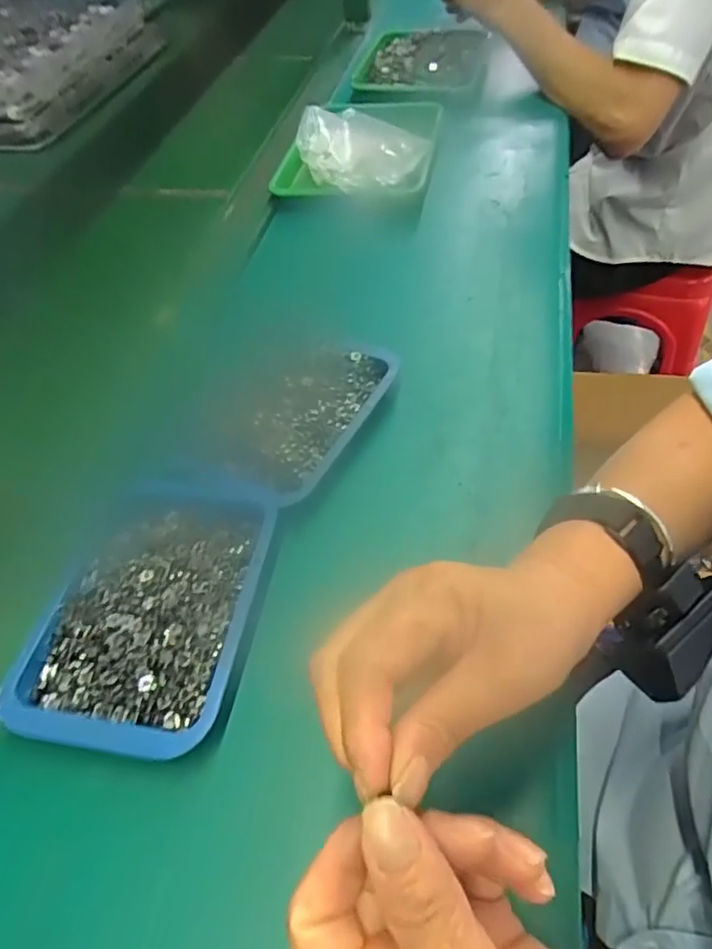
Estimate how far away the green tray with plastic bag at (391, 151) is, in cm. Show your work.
Endpoints: (286, 153), (434, 150)
Actual size ~ 16.5 cm
Size in the image = sqrt((434 - 286)**2 + (153 - 150)**2) = 148 px
Focal length ~ 600 px
Distance from the camera = focal length * actual size / size in the image = 600 * 16.5 / 148 = 66.9 cm
